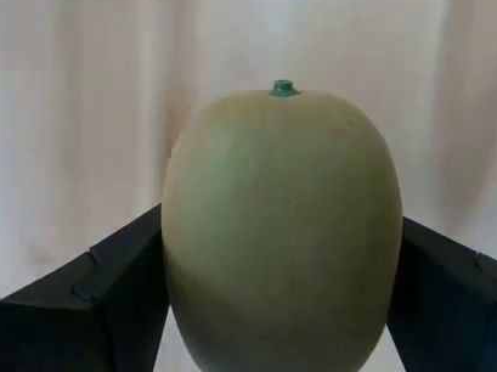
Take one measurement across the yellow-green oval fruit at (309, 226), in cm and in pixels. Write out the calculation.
True size ≈ 4.9 cm
Edges: (163, 226), (401, 226)
Apparent size = 401 - 163 = 238 px
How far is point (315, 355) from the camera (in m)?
0.079
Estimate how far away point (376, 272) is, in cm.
7.7
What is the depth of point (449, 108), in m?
0.136
